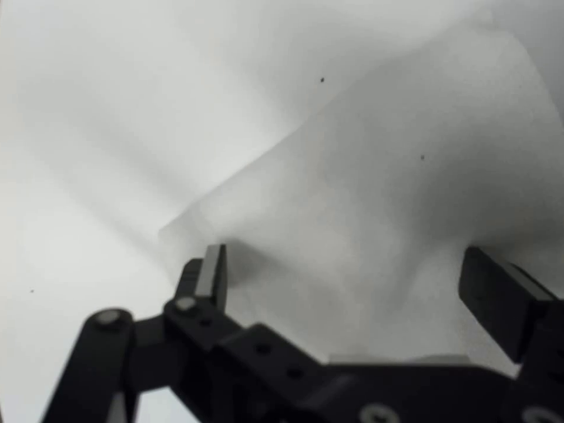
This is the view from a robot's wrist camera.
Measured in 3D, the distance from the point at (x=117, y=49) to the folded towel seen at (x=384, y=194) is 121 mm.
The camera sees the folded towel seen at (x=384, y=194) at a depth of 159 mm.
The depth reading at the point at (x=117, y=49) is 173 mm.
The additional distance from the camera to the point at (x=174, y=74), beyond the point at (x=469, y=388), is 87 mm.
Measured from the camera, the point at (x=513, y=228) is 154 mm away.
